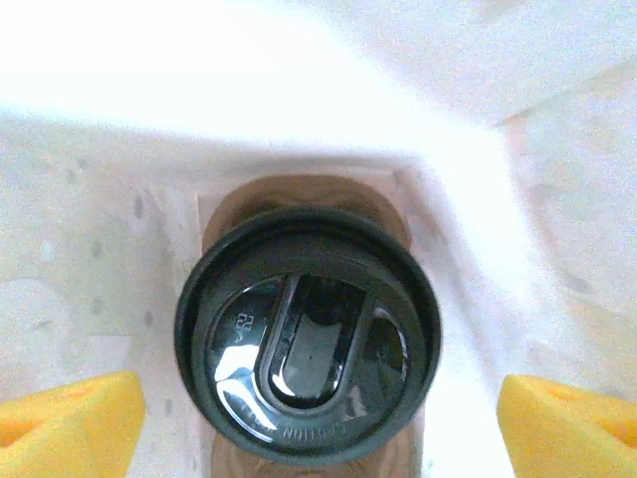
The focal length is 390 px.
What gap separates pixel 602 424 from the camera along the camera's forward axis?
2.71 inches

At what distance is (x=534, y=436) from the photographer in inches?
3.10

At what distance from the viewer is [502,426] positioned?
9.2 cm

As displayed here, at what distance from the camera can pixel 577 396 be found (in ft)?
0.252

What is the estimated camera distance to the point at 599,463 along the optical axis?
62mm

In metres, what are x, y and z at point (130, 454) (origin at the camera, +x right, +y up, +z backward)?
(-0.043, -0.049, -0.089)

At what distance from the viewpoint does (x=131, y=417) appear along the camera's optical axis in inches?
3.51

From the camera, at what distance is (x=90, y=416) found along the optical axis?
74 millimetres

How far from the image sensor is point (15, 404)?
0.239 ft

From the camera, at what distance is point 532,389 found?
80 millimetres
